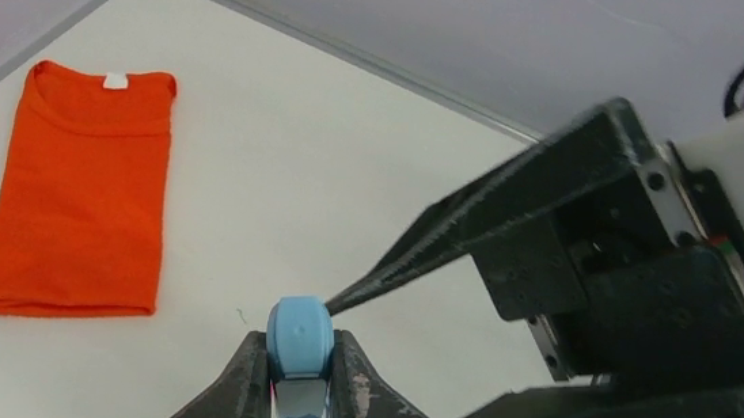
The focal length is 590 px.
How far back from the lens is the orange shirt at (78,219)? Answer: ~55.1 centimetres
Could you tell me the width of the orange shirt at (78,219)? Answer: ~15.2 centimetres
